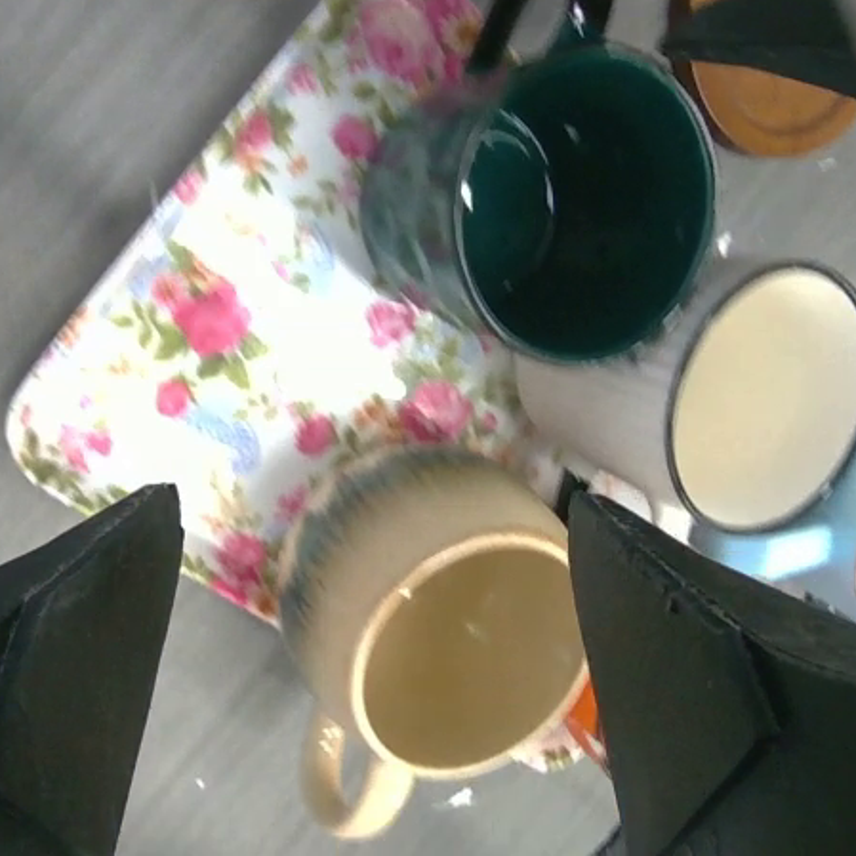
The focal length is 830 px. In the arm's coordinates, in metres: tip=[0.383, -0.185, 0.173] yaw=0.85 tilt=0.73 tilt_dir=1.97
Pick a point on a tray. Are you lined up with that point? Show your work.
Tray: at (235, 368)
Spot straight below the gripper: (222, 363)
Error right in the picture ≈ 0.005 m
Error up in the picture ≈ -0.002 m
Picture right, in the arm's axes = (cos(yaw), sin(yaw)) = (cos(0.85), sin(0.85)) = (0.660, 0.751)
Picture up, in the arm's axes = (-sin(yaw), cos(yaw)) = (-0.751, 0.660)
Move = error right × picture right + error up × picture up = 0.005 × (0.660, 0.751) + (-0.002) × (-0.751, 0.660) = (0.005, 0.002) m
Target = tip + move = (0.383, -0.185) + (0.005, 0.002) = (0.388, -0.183) m
Distance to move = √(0.005² + 0.002²) = 0.005 m
Lined up (within 0.02 m)? 0.005 < 0.02, so yes
